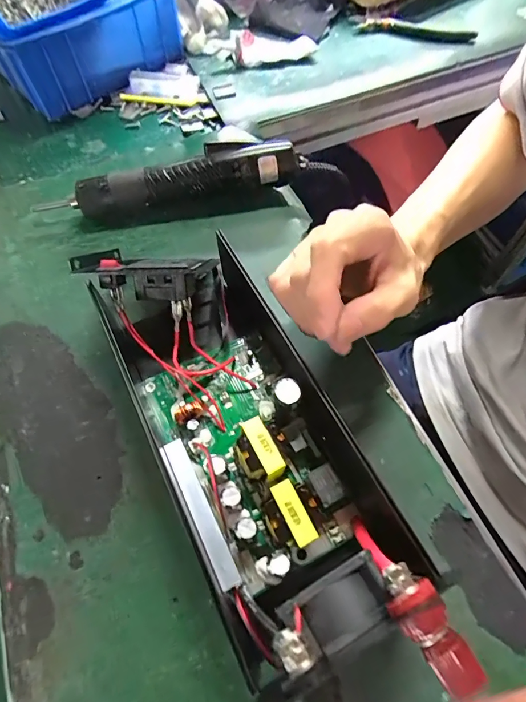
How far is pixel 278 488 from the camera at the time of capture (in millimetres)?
227

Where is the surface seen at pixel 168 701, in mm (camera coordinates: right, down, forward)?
(-50, 184, 215)

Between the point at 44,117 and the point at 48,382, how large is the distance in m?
0.314

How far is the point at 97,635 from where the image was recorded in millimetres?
229

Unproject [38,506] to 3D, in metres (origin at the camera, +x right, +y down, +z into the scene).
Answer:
(-0.143, 0.099, 0.260)

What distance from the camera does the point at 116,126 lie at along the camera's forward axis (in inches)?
17.34

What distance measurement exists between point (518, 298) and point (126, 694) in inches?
17.64

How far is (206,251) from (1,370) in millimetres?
183

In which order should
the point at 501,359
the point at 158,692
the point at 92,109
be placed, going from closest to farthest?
the point at 158,692, the point at 501,359, the point at 92,109

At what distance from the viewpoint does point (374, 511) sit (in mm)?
253

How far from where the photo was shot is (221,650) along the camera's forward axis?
0.226 metres

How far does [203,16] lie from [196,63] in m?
0.052

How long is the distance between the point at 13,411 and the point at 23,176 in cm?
24.6

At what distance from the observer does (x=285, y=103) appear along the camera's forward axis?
453 millimetres

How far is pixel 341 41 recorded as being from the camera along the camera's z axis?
0.488 m

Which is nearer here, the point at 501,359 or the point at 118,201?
the point at 118,201

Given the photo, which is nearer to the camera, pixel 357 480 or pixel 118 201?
pixel 357 480

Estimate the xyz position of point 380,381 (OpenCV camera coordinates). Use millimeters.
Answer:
(87, 23, 302)

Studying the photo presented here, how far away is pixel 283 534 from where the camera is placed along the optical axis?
0.723 ft

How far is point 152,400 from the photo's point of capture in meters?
0.285

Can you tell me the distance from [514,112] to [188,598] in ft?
1.445

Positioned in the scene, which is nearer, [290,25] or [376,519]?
[376,519]

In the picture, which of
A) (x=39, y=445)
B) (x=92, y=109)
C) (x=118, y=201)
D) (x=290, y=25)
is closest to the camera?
(x=39, y=445)
